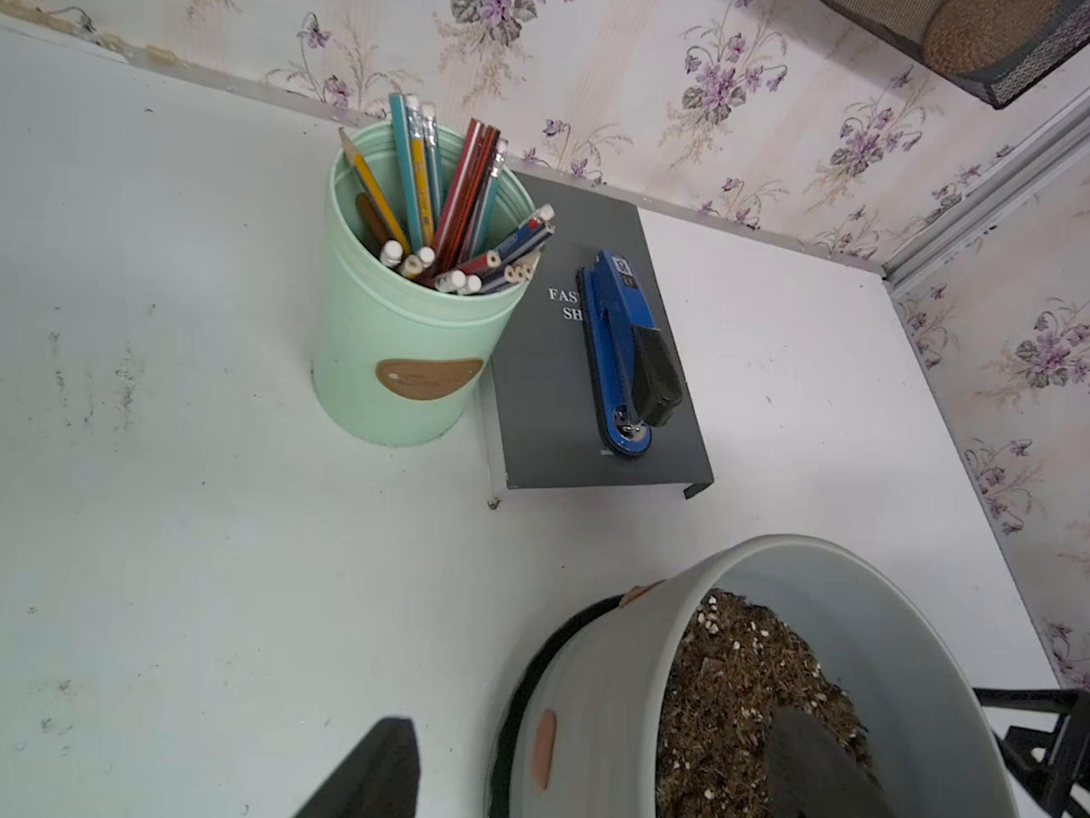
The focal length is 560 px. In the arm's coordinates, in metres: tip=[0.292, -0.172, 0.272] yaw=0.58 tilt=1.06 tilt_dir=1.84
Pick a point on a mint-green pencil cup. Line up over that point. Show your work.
Mint-green pencil cup: at (404, 339)
Going straight down, the gripper lands at: (364, 757)
Gap right in the image ≈ -0.030 m (measured in the arm's xy plane; from this camera angle, the point appears right of the landing spot)
Gap up in the image ≈ 0.168 m
Image right, in the arm's axes = (cos(yaw), sin(yaw)) = (cos(0.58), sin(0.58)) = (0.836, 0.548)
Image up, in the arm's axes = (-sin(yaw), cos(yaw)) = (-0.548, 0.836)
Move = gap right × image right + gap up × image up = -0.030 × (0.836, 0.548) + 0.168 × (-0.548, 0.836) = (-0.117, 0.124) m
Goal = tip + move = (0.292, -0.172) + (-0.117, 0.124) = (0.175, -0.048) m
Distance to move = √((-0.117)² + 0.124²) = 0.170 m
Lined up already (within 0.02 m)? 0.170 ≥ 0.02, so no
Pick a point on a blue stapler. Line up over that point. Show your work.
Blue stapler: at (628, 350)
Going straight down, the gripper lands at: (364, 757)
Gap right in the image ≈ 0.122 m
Gap up in the image ≈ 0.237 m
Image right, in the arm's axes = (cos(yaw), sin(yaw)) = (cos(0.58), sin(0.58)) = (0.836, 0.548)
Image up, in the arm's axes = (-sin(yaw), cos(yaw)) = (-0.548, 0.836)
Move = gap right × image right + gap up × image up = 0.122 × (0.836, 0.548) + 0.237 × (-0.548, 0.836) = (-0.028, 0.265) m
Goal = tip + move = (0.292, -0.172) + (-0.028, 0.265) = (0.264, 0.093) m
Distance to move = √((-0.028)² + 0.265²) = 0.266 m
Lined up already (within 0.02 m)? 0.266 ≥ 0.02, so no
